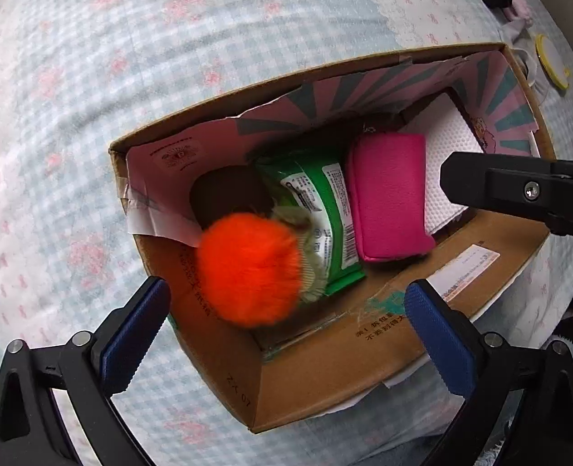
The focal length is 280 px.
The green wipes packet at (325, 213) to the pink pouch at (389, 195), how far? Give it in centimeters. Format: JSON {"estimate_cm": 5.4}
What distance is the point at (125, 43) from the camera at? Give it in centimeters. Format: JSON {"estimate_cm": 19.3}
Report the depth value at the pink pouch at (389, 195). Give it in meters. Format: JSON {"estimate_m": 0.195}
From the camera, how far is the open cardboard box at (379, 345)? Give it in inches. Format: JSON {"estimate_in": 6.3}
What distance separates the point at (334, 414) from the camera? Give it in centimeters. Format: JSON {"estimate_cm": 23.8}
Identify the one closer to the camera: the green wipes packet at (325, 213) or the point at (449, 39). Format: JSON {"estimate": "green wipes packet at (325, 213)"}
